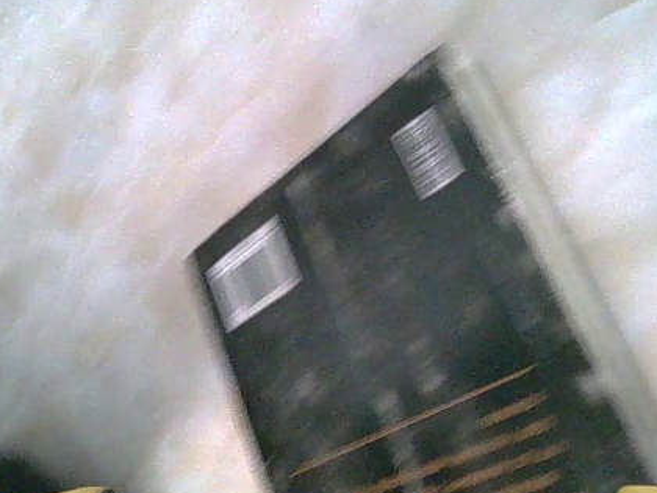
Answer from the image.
<question>Do you think the spot at pixel column 357, row 315 or the spot at pixel column 208, row 116 is closer to the camera?
(A) the spot at pixel column 208, row 116 (B) the spot at pixel column 357, row 315</question>
<answer>(B) the spot at pixel column 357, row 315</answer>
<question>Do you think the spot at pixel column 74, row 223 or the spot at pixel column 404, row 180 is closer to the camera?
(A) the spot at pixel column 404, row 180 (B) the spot at pixel column 74, row 223</question>
<answer>(A) the spot at pixel column 404, row 180</answer>
<question>Do you think the spot at pixel column 493, row 456 or the spot at pixel column 352, row 268 is closer to the camera?
(A) the spot at pixel column 493, row 456 (B) the spot at pixel column 352, row 268</question>
<answer>(A) the spot at pixel column 493, row 456</answer>
